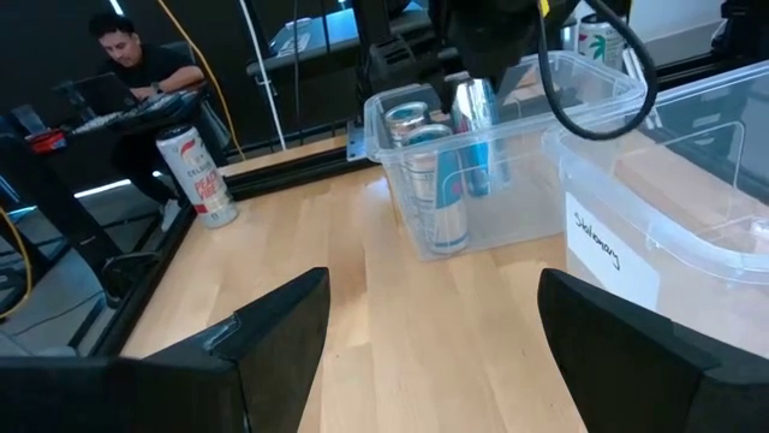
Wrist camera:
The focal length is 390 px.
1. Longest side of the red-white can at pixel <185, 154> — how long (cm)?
approximately 15.9cm
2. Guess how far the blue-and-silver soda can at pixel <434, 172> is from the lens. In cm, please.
approximately 37.3cm
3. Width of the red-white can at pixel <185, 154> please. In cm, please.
approximately 5.7cm
